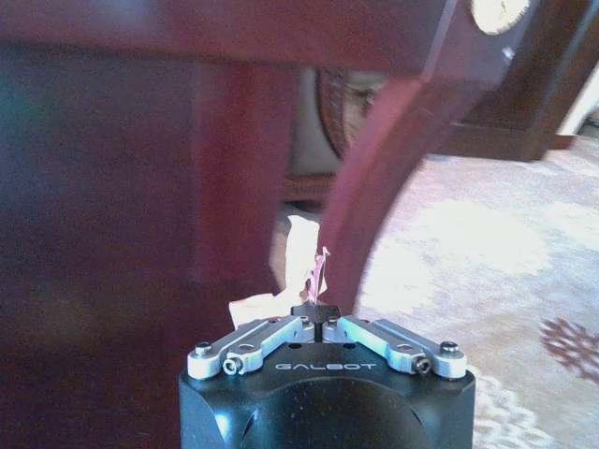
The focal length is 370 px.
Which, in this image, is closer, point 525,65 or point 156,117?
point 156,117

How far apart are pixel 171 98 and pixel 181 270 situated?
37.9 centimetres

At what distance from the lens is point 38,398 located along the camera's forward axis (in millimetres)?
609

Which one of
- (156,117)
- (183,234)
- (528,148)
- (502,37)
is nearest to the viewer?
(502,37)

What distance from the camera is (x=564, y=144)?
2.307m

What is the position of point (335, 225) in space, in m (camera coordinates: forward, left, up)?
(0.406, -0.044, 0.001)

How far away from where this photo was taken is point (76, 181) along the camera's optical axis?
64.1 cm

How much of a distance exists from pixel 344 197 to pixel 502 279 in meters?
1.005

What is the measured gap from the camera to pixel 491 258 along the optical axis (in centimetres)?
123.9

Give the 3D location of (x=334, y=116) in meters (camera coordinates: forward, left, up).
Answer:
(1.083, -0.116, 0.326)

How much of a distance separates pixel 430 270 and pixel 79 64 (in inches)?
40.48

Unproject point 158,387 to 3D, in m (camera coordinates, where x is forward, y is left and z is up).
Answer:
(0.644, 0.242, -0.286)

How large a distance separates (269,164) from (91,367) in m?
0.504

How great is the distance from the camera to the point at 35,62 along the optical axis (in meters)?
0.517

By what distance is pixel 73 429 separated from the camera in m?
0.579

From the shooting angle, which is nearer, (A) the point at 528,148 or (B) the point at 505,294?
(B) the point at 505,294

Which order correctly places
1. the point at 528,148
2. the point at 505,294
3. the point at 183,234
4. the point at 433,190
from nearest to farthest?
the point at 183,234 → the point at 505,294 → the point at 433,190 → the point at 528,148

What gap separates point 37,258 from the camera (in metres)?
0.686

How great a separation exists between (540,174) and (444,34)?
6.745 ft

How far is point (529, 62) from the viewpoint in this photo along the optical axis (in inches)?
67.35

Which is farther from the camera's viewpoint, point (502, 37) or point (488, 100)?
point (488, 100)

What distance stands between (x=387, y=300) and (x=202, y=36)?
920 millimetres

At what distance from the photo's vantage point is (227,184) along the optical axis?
2.413 feet
